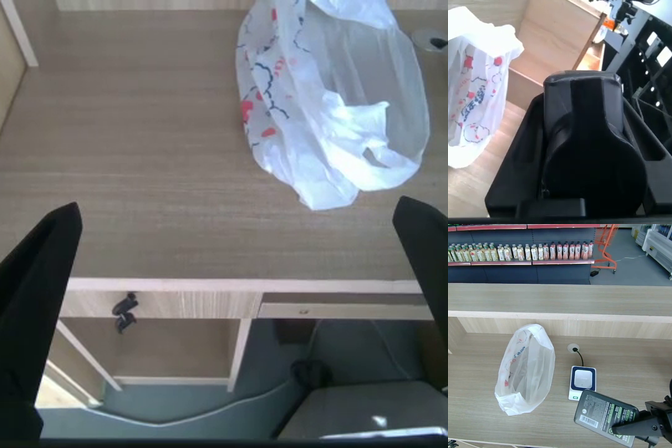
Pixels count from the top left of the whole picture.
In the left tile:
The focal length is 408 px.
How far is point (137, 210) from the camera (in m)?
0.427
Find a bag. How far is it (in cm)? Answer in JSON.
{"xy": [328, 92], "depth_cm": 34.8}
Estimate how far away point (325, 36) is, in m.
0.568
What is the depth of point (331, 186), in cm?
40.2
